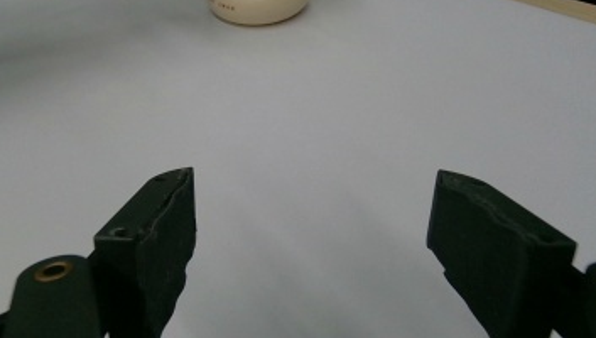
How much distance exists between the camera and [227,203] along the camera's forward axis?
209 millimetres

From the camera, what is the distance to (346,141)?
0.24 metres

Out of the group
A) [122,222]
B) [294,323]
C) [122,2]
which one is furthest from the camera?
[122,2]

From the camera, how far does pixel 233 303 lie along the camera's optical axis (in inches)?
6.77

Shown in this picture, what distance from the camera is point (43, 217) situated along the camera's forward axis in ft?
0.67

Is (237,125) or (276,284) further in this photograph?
(237,125)

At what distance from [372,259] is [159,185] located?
129 mm

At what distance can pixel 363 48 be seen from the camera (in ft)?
1.03

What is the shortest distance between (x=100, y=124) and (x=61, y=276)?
0.22m

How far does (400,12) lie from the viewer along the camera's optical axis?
1.167 ft

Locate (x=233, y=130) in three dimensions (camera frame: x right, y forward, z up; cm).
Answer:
(-4.4, 24.9, 2.6)

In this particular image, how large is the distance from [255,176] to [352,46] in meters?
0.16

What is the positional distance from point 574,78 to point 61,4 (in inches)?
19.34

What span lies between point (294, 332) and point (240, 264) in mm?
42

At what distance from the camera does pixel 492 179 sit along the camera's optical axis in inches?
8.66

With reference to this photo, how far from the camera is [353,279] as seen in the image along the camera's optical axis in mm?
179

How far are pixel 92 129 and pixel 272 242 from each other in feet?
0.53

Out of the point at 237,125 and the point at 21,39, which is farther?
the point at 21,39

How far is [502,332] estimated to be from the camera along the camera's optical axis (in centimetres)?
7.9

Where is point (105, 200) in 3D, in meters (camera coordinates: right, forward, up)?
(-0.114, 0.211, -0.019)

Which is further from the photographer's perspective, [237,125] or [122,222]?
[237,125]

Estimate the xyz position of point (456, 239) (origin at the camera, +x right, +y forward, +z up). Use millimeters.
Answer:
(39, 92, -17)

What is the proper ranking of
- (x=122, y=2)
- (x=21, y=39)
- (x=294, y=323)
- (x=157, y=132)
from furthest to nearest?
(x=122, y=2)
(x=21, y=39)
(x=157, y=132)
(x=294, y=323)
